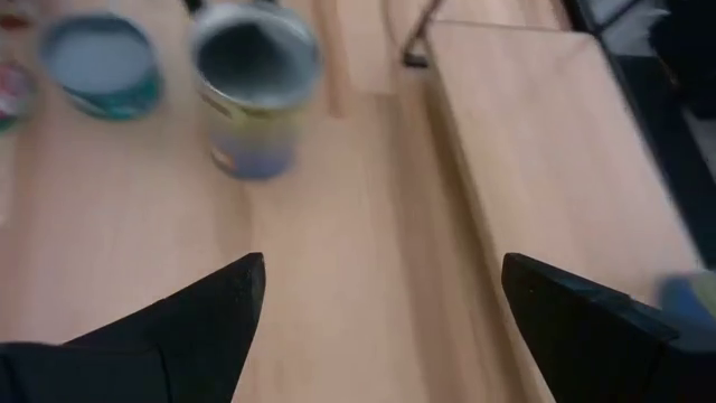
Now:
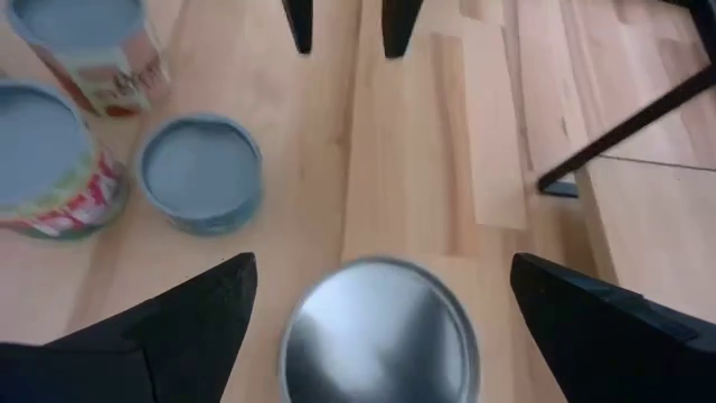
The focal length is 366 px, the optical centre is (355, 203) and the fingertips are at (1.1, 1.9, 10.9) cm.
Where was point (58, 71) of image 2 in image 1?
out of view
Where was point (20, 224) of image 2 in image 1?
out of view
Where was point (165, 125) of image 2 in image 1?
[58, 21]
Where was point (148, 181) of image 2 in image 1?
[53, 67]
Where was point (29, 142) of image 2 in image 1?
out of view
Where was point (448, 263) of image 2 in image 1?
[331, 121]
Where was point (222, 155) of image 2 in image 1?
[117, 46]
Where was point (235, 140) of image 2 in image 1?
[127, 33]
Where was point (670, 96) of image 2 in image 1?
out of view
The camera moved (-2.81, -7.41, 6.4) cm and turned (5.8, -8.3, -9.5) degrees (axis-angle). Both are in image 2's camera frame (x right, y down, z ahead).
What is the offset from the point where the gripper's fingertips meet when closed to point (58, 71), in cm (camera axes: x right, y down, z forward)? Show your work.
Same point in image 1: out of view, so can't triangulate
Estimated depth ≈ 19.4 cm
Right of the camera ≈ -16.0 cm
Down from the camera ≈ -7.1 cm
Offset = (right, down, depth) - fingertips = (-16.0, -7.1, 19.4) - (1.1, 1.9, 10.9) = (-17.1, -9.0, 8.5) cm
Would closing now pinch that exact spot? no
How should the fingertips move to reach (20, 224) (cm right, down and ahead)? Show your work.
Same point in image 1: out of view, so can't triangulate
Estimated depth ≈ 17.1 cm
Right of the camera ≈ -15.9 cm
Down from the camera ≈ 1.0 cm
Offset = (right, down, depth) - fingertips = (-15.9, 1.0, 17.1) - (1.1, 1.9, 10.9) = (-17.0, -0.9, 6.2) cm
Would closing now pinch that exact spot? no
